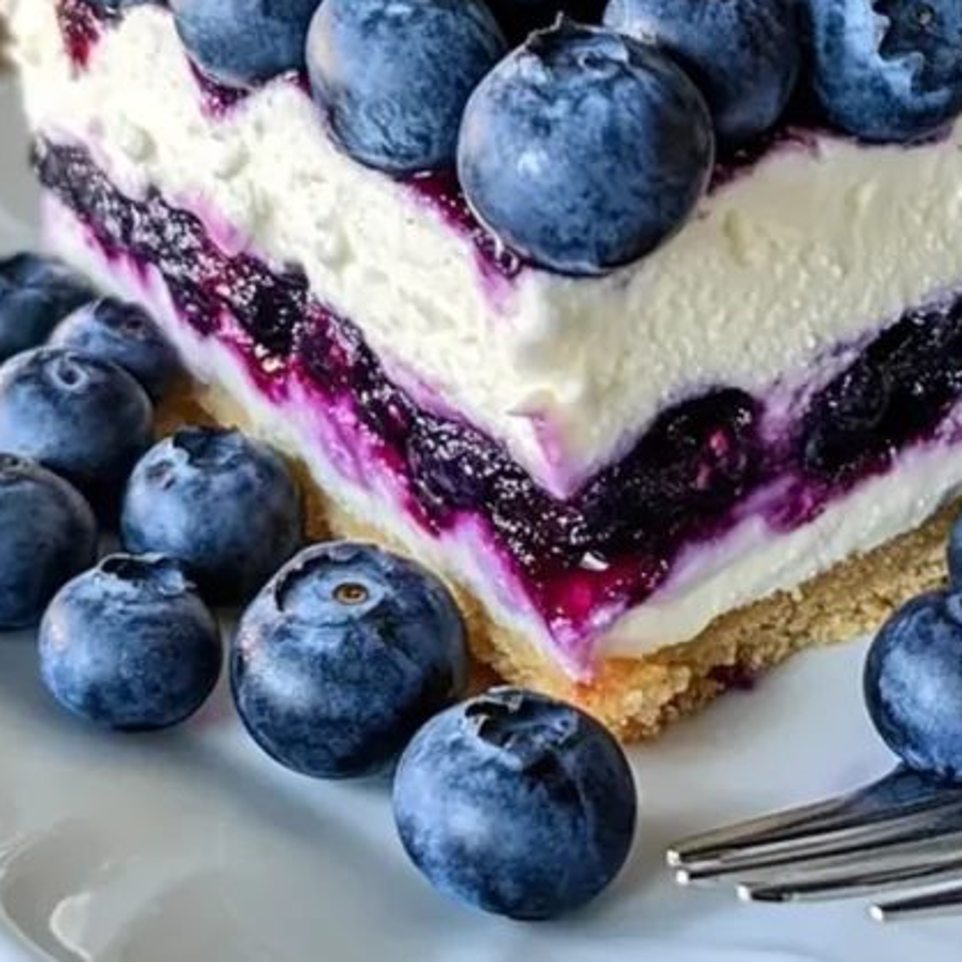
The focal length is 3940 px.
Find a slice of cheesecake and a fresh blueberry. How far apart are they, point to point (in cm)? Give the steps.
Slice of cheesecake: pixel (735, 332), depth ~ 28.5 cm
Fresh blueberry: pixel (583, 150), depth ~ 26.4 cm
Gap in the image plane ~ 1.7 cm
Depth gap = 28.5 - 26.4 = 2.1 cm
Total distance = sqrt(gap in the image plane**2 + depth gap**2) = sqrt(1.7**2 + 2.1**2) = 2.7 cm
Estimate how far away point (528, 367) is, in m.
0.28
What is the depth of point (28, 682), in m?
0.29
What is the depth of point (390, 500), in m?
0.30
